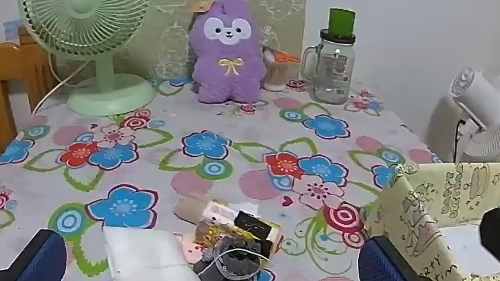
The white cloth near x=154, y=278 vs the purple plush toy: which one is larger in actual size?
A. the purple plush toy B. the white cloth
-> A. the purple plush toy
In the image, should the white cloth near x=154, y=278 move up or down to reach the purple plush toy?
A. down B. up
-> B. up
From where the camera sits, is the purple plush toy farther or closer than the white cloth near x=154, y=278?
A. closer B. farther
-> B. farther
